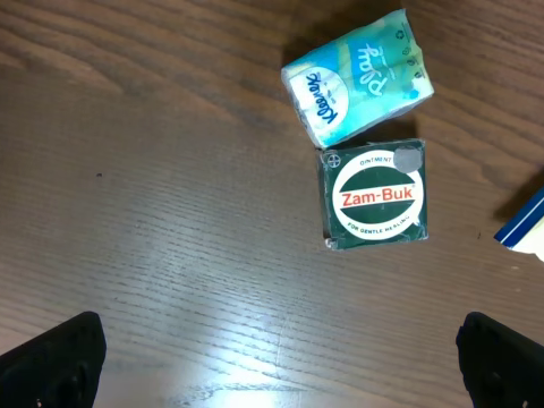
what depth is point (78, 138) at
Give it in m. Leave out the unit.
0.236
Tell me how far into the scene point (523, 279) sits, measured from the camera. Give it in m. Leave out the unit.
0.262
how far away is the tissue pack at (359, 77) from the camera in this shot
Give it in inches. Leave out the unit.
7.9
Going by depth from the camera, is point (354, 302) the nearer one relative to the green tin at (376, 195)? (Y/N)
N
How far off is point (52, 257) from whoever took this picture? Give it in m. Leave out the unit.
0.251
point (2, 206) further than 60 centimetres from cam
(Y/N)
N
